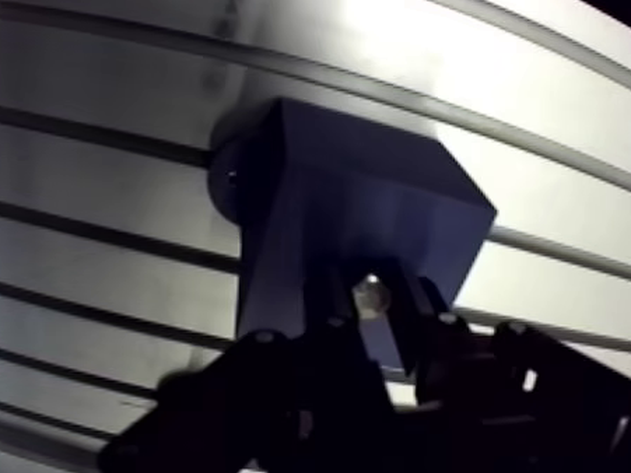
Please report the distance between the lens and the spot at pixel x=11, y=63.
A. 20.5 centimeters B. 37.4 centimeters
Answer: A
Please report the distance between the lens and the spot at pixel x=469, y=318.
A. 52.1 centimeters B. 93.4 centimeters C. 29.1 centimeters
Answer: C
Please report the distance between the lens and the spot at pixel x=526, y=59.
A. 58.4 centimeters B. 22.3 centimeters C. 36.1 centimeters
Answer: B
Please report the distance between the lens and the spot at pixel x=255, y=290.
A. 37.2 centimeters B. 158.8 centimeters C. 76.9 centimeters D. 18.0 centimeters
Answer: D
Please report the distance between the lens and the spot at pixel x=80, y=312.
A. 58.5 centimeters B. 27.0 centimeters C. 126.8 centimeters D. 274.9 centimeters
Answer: B
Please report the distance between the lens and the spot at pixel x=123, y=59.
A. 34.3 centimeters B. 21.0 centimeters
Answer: B
